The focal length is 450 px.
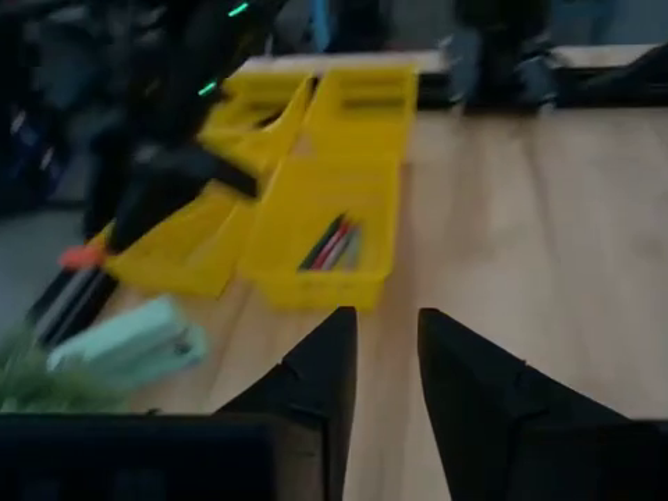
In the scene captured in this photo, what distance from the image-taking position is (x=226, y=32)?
312 mm

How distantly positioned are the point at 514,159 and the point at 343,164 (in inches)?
7.80

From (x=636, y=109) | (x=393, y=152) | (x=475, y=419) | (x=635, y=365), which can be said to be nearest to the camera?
(x=475, y=419)

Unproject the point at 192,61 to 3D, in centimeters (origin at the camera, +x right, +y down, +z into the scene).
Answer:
(-9.4, -12.5, 30.4)

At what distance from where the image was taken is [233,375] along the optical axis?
339mm

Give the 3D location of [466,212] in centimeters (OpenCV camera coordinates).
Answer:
(12.9, -3.7, 43.4)

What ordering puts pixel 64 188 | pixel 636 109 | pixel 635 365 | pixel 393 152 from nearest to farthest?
pixel 635 365 < pixel 393 152 < pixel 636 109 < pixel 64 188

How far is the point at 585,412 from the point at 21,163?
2.284m

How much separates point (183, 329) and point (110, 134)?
143mm

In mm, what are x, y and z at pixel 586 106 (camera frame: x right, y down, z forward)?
(308, -176, 534)

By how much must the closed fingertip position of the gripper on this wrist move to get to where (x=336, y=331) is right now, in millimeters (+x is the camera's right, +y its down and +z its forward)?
(-14, -4, -19)

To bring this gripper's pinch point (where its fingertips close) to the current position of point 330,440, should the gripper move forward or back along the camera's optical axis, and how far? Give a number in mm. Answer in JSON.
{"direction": "back", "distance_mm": 44}

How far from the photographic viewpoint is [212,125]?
1.817 ft

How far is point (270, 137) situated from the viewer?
497 millimetres

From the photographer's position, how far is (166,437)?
3.5 cm

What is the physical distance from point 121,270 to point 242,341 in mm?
121

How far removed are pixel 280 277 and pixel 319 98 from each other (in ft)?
0.901

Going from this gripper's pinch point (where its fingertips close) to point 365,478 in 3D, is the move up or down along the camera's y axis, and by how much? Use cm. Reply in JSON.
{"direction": "down", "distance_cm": 12.0}

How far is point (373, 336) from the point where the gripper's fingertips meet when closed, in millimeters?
243

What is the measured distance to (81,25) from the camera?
0.268m

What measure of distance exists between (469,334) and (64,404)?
0.717 feet

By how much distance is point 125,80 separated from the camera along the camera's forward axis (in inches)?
11.01

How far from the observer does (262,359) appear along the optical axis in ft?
1.131

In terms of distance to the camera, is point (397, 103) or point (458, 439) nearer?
point (458, 439)

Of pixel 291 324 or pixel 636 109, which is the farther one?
pixel 636 109

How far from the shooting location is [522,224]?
411mm

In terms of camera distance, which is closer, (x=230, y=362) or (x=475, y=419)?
(x=475, y=419)
